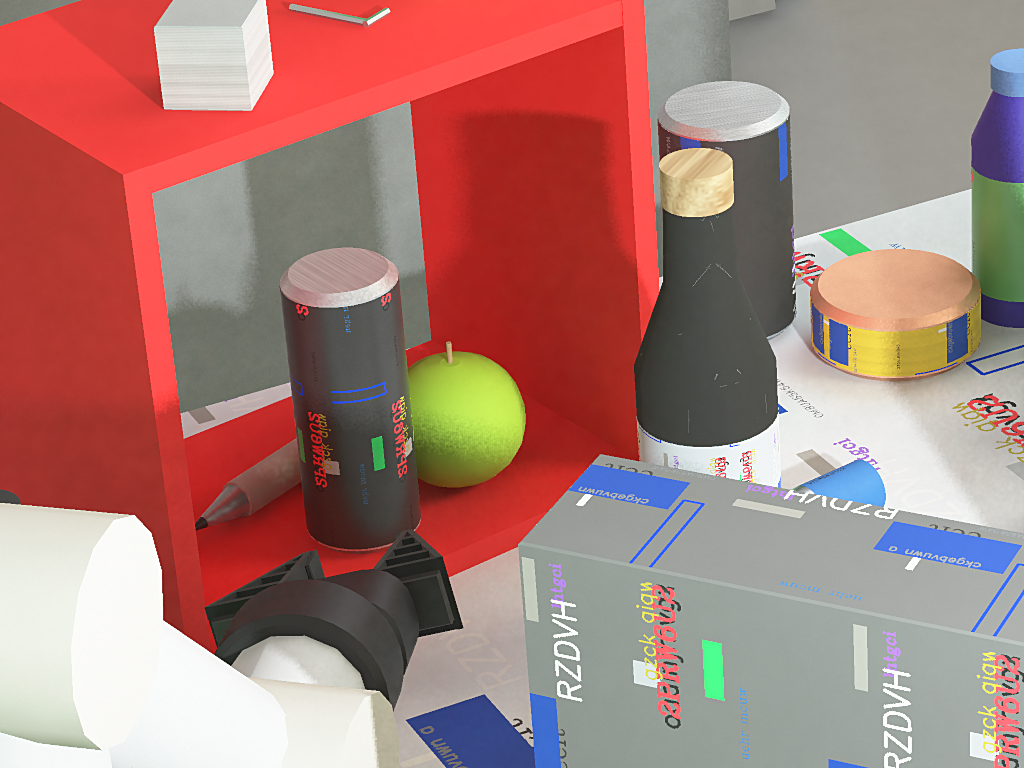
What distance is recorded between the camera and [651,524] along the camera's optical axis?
1.092m

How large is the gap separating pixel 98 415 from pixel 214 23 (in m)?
0.184

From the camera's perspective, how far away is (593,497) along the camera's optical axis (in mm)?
1109

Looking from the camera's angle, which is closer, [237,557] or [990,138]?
[237,557]

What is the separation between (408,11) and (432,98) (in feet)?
0.516

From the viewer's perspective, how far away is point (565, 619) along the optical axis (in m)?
1.094

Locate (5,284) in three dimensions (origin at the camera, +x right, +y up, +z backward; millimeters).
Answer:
(-224, 44, -1539)

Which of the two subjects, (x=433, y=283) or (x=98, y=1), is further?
(x=433, y=283)

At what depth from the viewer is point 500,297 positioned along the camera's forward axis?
1703 millimetres

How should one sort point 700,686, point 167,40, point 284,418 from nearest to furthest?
1. point 700,686
2. point 167,40
3. point 284,418

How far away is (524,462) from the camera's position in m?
1.656

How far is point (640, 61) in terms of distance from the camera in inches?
61.03

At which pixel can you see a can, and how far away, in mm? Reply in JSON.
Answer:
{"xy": [895, 314], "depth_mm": 1713}

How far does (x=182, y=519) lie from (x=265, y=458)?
0.159m

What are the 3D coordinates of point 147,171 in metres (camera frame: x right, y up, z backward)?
(-0.148, 0.086, -1.411)

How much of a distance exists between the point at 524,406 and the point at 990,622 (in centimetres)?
62.1

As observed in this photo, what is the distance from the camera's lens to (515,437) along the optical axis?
5.316 ft

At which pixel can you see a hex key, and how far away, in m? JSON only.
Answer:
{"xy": [340, 16], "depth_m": 1.530}

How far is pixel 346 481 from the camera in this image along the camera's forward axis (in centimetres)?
156.9
